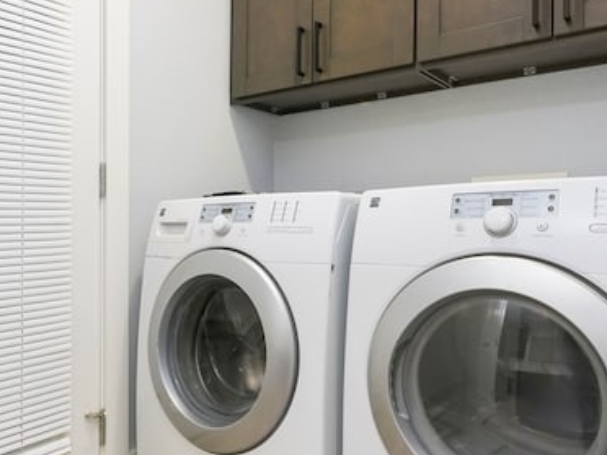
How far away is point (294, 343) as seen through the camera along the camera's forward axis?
1.34 m

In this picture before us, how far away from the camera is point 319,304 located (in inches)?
52.1

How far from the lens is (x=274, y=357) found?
1.35 meters

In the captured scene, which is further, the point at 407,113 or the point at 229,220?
the point at 407,113

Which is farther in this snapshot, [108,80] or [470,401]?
[108,80]

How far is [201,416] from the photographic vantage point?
1507mm

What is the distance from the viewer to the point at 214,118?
80.3 inches

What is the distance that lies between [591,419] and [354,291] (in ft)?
1.63

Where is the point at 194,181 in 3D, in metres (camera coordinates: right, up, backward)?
(-0.40, 0.17, -1.96)

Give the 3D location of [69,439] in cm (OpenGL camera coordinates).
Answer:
(-68, -62, -154)

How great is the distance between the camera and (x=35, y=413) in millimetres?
1445

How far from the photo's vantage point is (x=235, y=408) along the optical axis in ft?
5.00

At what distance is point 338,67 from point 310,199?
611 mm

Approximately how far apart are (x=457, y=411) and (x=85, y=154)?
1.19 m

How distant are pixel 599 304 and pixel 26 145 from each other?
53.5 inches

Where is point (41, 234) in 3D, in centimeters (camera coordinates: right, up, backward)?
(-73, -2, -145)

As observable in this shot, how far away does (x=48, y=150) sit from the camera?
1464mm

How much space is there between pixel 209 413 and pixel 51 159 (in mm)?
838

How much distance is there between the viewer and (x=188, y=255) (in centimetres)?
154

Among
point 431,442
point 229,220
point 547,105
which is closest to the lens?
point 431,442

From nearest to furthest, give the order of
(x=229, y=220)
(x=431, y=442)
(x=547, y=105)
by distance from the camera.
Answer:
(x=431, y=442), (x=229, y=220), (x=547, y=105)

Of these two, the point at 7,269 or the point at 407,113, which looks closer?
the point at 7,269

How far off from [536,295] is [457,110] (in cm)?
103
